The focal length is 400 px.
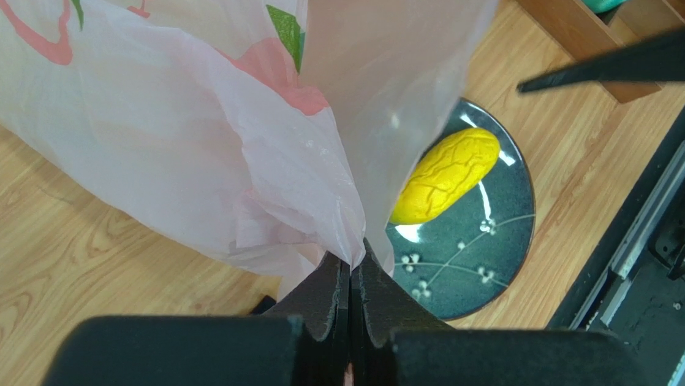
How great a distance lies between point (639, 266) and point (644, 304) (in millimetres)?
41

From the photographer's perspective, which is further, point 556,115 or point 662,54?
point 556,115

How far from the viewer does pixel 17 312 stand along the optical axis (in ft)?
1.005

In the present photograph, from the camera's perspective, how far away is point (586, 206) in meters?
0.428

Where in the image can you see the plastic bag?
(185, 157)

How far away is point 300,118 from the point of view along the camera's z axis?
13.7cm

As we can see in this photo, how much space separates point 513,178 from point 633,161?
7.10 inches

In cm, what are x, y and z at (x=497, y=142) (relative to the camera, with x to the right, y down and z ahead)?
(13.9, -4.6, 35.4)

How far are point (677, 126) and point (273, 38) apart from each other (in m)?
0.537

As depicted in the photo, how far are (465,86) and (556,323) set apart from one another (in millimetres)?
267

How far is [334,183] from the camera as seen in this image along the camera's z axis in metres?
0.128

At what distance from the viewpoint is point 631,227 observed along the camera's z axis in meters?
0.440

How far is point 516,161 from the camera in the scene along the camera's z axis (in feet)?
1.271

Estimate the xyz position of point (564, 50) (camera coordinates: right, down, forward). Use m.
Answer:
(0.253, -0.162, 0.445)

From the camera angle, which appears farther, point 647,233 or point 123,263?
point 647,233

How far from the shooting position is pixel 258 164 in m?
0.127

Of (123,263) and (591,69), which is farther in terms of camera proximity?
(123,263)

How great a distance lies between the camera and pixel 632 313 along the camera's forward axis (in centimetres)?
42.1
